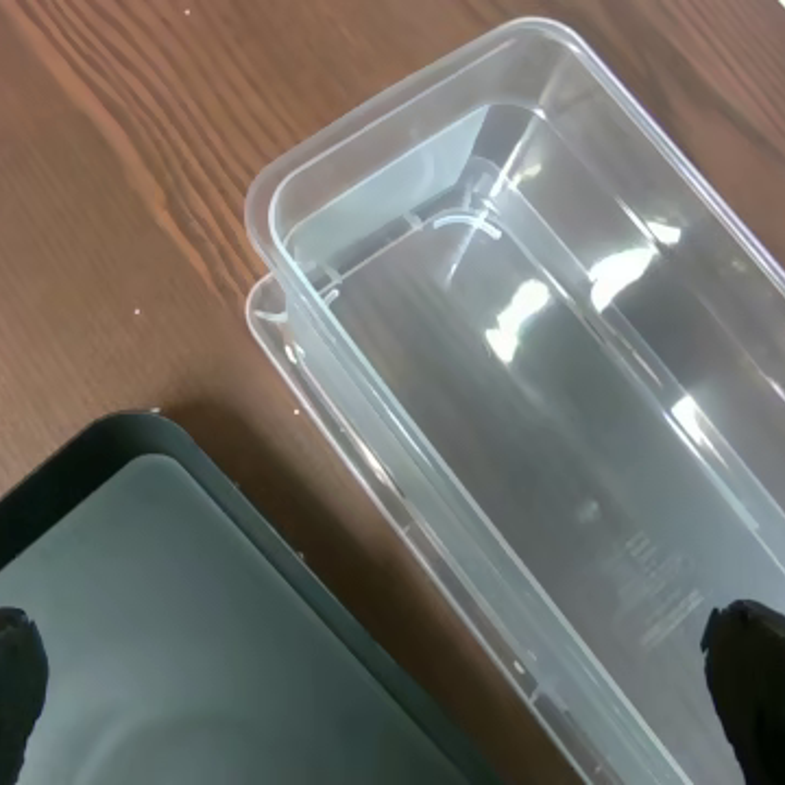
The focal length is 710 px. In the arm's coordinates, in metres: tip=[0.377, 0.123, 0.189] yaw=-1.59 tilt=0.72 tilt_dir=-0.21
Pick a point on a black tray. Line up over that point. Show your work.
Black tray: at (105, 611)
Where the gripper would land: (287, 595)
Error right in the picture ≈ -0.070 m
Error up in the picture ≈ -0.006 m
Picture right, in the arm's axes = (cos(yaw), sin(yaw)) = (cos(-1.59), sin(-1.59)) = (-0.019, -1.000)
Picture up, in the arm's axes = (-sin(yaw), cos(yaw)) = (1.000, -0.019)
Move = error right × picture right + error up × picture up = -0.070 × (-0.019, -1.000) + (-0.006) × (1.000, -0.019) = (-0.005, 0.070) m
New position = tip + move = (0.377, 0.123) + (-0.005, 0.070) = (0.372, 0.193) m
Length of the move = √((-0.005)² + 0.070²) = 0.070 m
Lined up before the move (within 0.02 m)? 0.070 ≥ 0.02, so no
